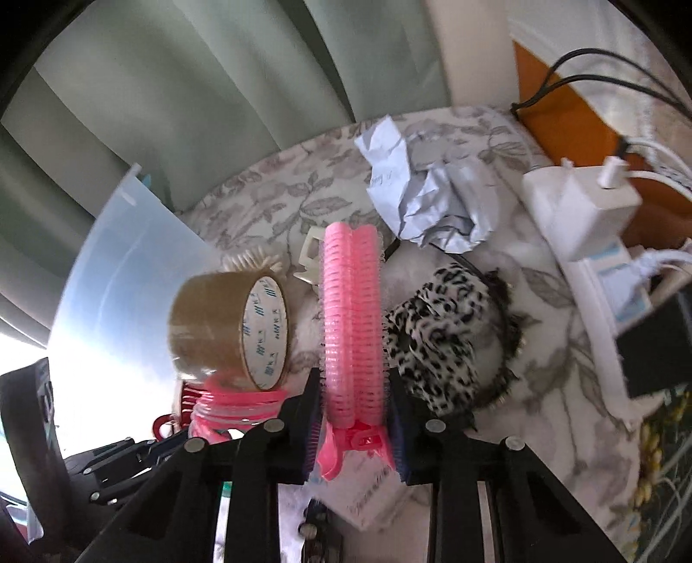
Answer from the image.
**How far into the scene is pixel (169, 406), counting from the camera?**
approx. 24.5 cm

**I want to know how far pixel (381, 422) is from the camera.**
approx. 9.3 cm

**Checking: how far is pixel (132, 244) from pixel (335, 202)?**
approx. 22.5 cm

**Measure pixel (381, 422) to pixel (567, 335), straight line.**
approx. 13.1 cm

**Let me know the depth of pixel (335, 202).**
approx. 25.5 cm

